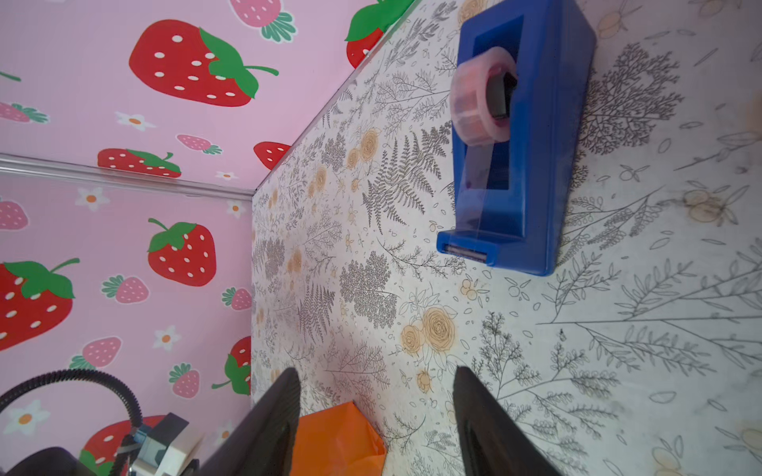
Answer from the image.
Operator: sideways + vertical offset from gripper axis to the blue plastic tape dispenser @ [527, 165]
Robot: Go 3.3 inches right and 2.1 inches up.
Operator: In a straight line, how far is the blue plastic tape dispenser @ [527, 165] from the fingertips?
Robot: 5.2 inches away.
